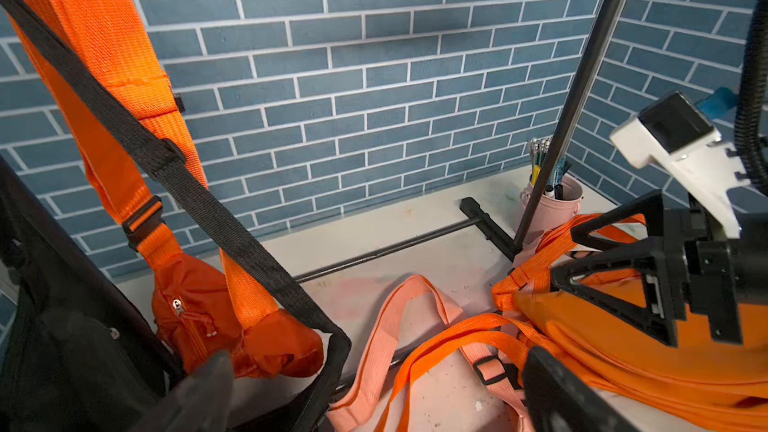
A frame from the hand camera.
the black strap at pixel (153, 154) alignment move from the tool axis:
15.2 cm left, then 0.8 cm up
end effector to the black strap at pixel (153, 154) axial:
13.0 cm
